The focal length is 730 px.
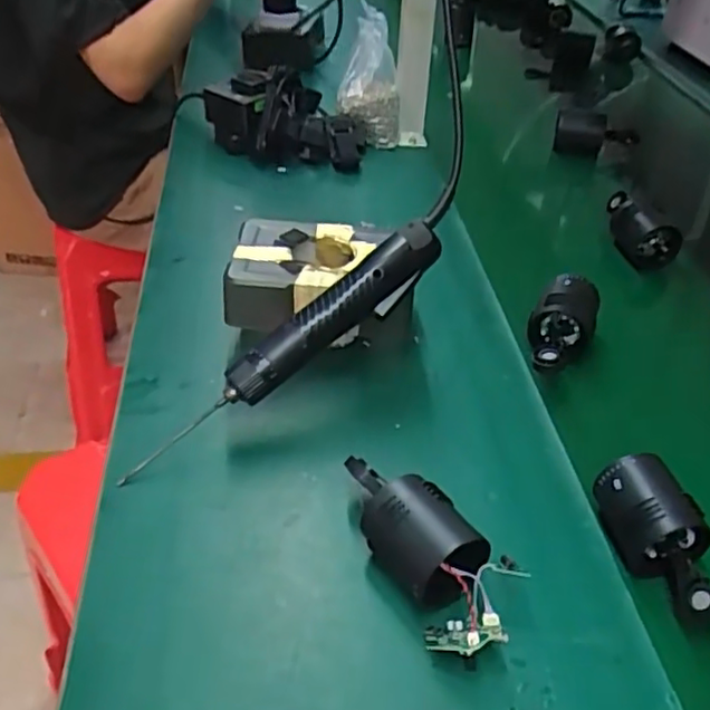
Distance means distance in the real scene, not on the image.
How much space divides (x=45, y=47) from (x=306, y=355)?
828 mm

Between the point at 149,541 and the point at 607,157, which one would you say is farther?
the point at 607,157

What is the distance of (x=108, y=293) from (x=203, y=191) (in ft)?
3.425

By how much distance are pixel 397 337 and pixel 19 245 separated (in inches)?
70.76

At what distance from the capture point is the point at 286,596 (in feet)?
1.508

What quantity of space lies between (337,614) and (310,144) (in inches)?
25.85

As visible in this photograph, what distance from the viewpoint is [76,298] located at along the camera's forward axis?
1.442 m

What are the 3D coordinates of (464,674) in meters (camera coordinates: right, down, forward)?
(0.064, 0.187, 0.421)

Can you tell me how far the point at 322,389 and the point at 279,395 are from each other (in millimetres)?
36

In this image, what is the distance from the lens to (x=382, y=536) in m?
0.449

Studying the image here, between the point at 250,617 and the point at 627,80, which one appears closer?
the point at 250,617

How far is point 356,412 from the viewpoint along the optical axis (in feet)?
1.946

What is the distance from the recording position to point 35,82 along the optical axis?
1.172 metres

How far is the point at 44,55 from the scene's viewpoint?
1114 mm

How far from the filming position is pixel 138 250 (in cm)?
132.2

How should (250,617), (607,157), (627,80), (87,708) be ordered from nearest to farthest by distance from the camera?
1. (87,708)
2. (250,617)
3. (607,157)
4. (627,80)

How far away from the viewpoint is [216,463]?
1.778 ft

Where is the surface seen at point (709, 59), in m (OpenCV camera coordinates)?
(0.716, -0.596, 1.440)

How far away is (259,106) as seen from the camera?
0.936 meters

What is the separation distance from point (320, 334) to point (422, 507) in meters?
0.159

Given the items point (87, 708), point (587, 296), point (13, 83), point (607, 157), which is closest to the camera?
point (87, 708)

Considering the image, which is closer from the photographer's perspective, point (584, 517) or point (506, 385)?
point (584, 517)

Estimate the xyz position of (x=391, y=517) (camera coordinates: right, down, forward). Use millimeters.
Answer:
(23, 101, 449)
